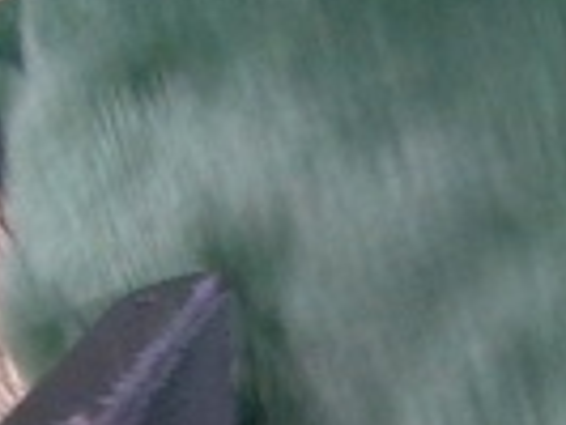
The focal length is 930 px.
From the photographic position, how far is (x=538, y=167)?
124 mm

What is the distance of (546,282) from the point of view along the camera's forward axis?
10.3cm

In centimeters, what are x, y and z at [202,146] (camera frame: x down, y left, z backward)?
(-0.8, 1.0, -12.6)

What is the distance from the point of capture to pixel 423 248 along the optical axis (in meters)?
0.117

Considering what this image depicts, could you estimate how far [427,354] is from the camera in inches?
4.19

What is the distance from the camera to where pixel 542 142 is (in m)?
0.124

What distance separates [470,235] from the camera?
0.119m

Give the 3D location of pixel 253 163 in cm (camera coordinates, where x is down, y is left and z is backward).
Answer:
(-0.6, 0.3, -12.3)

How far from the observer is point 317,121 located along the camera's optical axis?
12.6 centimetres

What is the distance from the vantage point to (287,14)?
0.131 meters

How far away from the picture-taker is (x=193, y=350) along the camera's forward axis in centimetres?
9.1

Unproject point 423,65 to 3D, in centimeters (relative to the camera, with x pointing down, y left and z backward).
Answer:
(-2.0, -1.9, -12.5)
